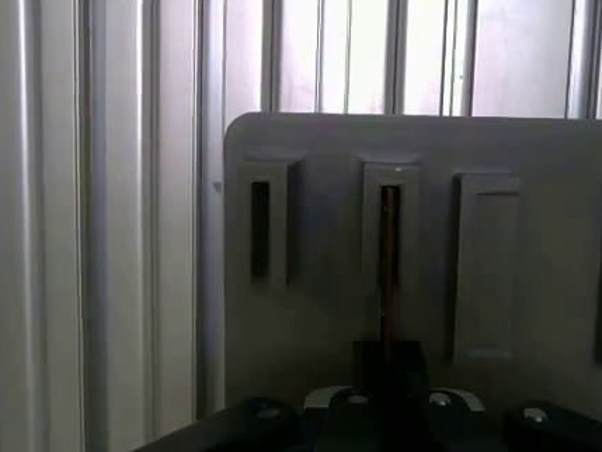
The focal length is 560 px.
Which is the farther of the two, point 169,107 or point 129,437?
point 129,437

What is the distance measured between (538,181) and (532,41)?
4.4 centimetres

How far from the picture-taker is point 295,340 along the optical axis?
0.596 feet

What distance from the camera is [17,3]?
18.3cm

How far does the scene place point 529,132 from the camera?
0.163 meters

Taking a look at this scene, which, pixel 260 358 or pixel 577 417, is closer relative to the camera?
pixel 577 417

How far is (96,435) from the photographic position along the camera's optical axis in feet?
0.678

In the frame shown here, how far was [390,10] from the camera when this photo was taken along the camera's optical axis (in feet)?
0.556

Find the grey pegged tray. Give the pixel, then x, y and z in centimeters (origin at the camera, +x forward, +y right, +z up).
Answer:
(536, 149), at (16.3, 7.2, 2.3)

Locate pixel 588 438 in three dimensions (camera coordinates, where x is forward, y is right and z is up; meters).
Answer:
(0.097, 0.051, -0.038)

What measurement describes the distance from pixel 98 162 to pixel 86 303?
50mm

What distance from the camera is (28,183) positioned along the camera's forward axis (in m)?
0.193

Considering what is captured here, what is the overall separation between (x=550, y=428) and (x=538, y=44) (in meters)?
0.117

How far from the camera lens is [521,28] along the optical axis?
16.5 cm

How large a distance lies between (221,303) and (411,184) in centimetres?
7.8

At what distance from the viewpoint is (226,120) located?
181 mm

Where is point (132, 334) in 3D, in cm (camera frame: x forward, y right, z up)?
(19.8, -5.8, -3.7)

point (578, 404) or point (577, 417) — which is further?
point (578, 404)
